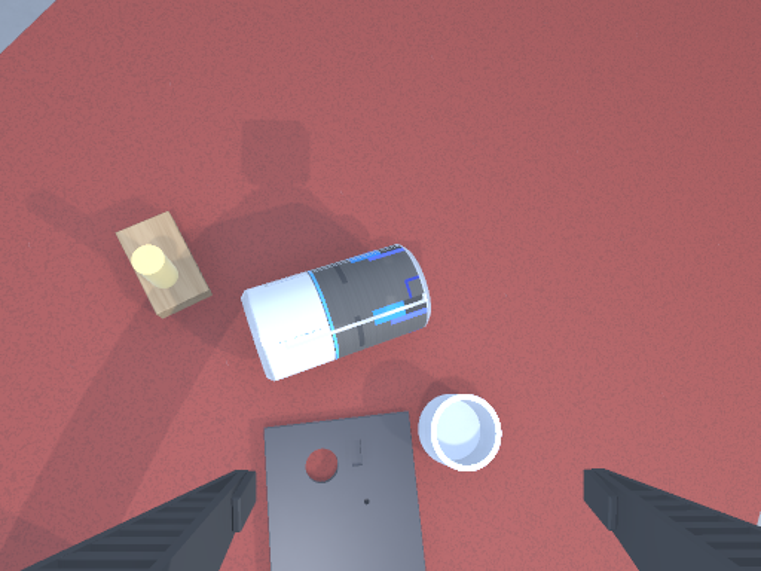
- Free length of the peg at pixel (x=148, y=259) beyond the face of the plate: 4.2 cm
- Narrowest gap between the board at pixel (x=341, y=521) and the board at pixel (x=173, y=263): 10.6 cm
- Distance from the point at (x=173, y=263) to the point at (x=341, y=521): 21.9 cm
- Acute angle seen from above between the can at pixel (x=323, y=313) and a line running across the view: 20°
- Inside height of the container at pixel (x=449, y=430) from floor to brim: 2.9 cm
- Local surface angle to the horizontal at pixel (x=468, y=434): 0°
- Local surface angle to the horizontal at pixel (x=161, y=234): 0°
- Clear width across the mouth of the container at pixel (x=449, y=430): 4.5 cm
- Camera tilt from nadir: 17°
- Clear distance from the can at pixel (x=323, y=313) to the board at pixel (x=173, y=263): 2.7 cm
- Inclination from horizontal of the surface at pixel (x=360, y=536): 0°
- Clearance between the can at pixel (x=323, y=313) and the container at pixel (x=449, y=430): 5.4 cm
